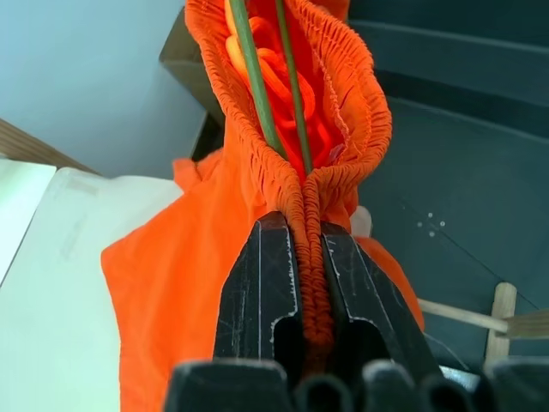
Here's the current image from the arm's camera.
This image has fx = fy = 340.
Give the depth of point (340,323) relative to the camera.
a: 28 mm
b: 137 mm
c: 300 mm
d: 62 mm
d: 62 mm

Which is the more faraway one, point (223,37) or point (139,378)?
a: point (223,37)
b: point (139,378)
b: point (139,378)

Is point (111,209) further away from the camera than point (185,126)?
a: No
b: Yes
a: No

